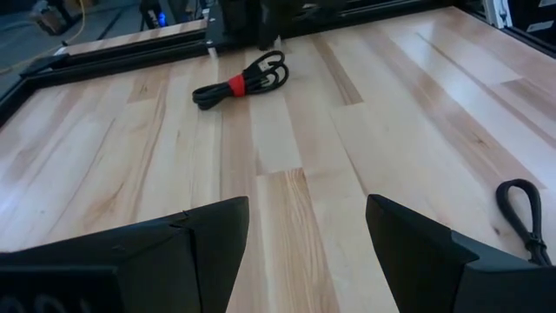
Q1. please estimate depth for point (x=490, y=276)
A1. 2.0 inches

Q2. Depth to point (x=65, y=190), please.
A2. 11.3 inches

Q3. Depth to point (x=409, y=154), please.
A3. 10.2 inches

Q4. please estimate depth for point (x=152, y=20)
A4. 89.2 inches

Q5. Which is the far one, point (x=149, y=13) or point (x=217, y=91)?
A5. point (x=149, y=13)

Q6. What is the depth value of point (x=18, y=229)?
A6. 10.3 inches

